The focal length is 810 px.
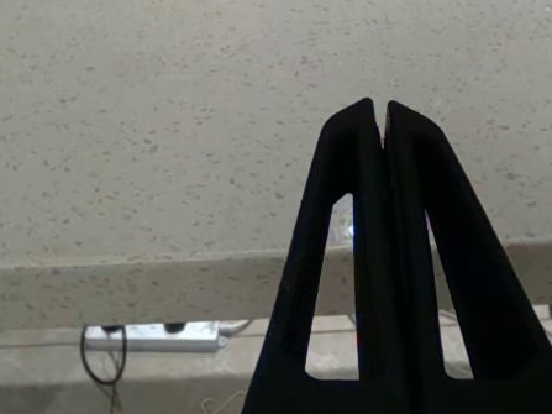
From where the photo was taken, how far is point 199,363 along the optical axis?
133.9 cm

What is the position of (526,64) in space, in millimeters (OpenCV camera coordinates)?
(130, -74, 405)

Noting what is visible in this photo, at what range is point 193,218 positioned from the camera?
0.334 meters

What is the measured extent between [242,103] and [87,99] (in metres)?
0.077

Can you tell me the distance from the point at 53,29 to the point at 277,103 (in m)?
0.143

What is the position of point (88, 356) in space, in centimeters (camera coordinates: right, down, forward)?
(-31.0, 24.6, 135.8)

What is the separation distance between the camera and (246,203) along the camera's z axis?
13.33 inches

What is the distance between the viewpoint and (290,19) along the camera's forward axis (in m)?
0.444

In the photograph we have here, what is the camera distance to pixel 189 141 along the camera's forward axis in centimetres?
37.0

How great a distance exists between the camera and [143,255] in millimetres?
322

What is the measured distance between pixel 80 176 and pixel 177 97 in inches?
2.61

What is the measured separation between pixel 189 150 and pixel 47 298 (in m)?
0.089

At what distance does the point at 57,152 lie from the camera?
1.207ft

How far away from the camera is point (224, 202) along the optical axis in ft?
1.118

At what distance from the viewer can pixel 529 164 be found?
1.149 ft

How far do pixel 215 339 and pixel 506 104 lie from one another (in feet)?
3.421

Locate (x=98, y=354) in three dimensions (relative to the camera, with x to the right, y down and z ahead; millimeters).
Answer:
(-294, 243, 1360)

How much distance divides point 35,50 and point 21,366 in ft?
3.390
